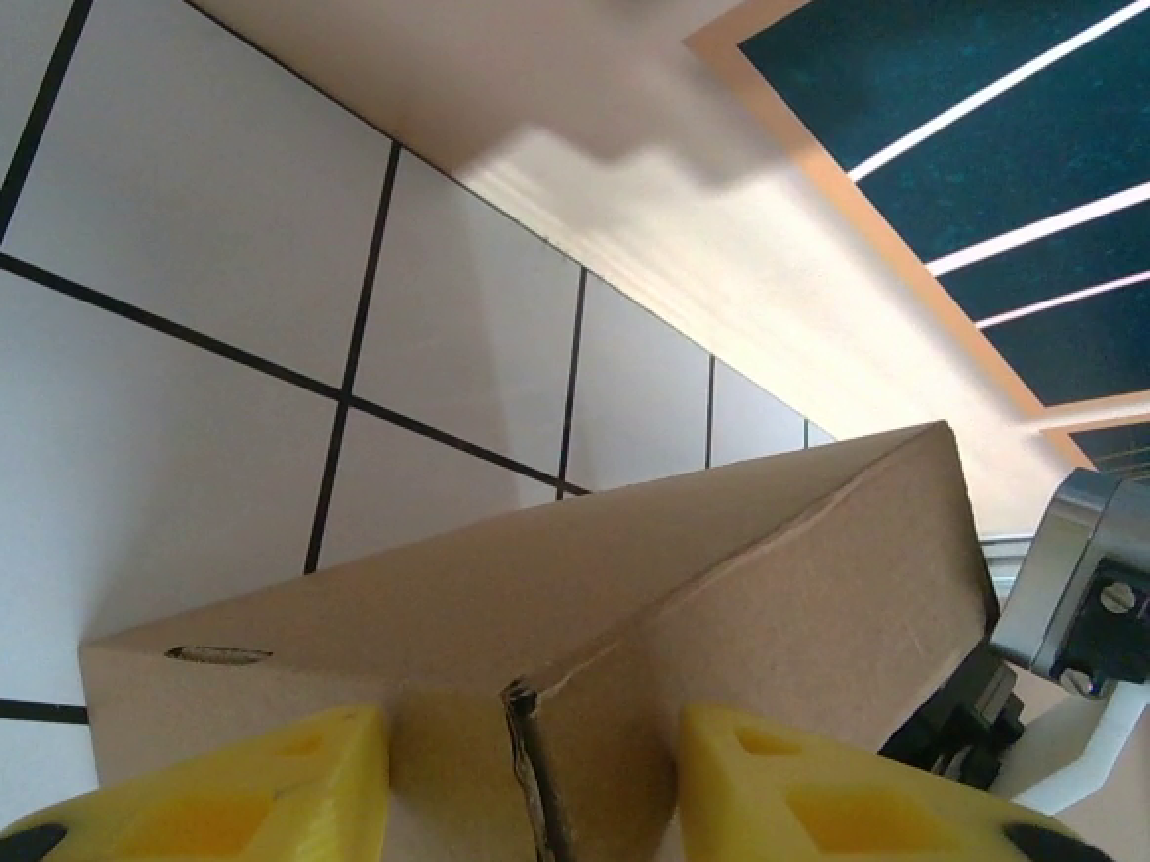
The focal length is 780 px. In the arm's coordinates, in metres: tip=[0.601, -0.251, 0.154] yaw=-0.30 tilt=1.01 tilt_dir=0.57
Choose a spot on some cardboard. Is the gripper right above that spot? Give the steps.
Cardboard: at (809, 588)
Spot straight below the gripper: (525, 739)
Error right in the picture ≈ 0.053 m
Error up in the picture ≈ 0.021 m
Picture right, in the arm's axes = (cos(yaw), sin(yaw)) = (cos(-0.30), sin(-0.30)) = (0.955, -0.296)
Picture up, in the arm's axes = (-sin(yaw), cos(yaw)) = (0.296, 0.955)
Move = error right × picture right + error up × picture up = 0.053 × (0.955, -0.296) + 0.021 × (0.296, 0.955) = (0.057, 0.004) m
Target = tip + move = (0.601, -0.251) + (0.057, 0.004) = (0.658, -0.247) m
Length of the move = √(0.057² + 0.004²) = 0.057 m
Lined up (within 0.02 m)? 0.057 ≥ 0.02, so no
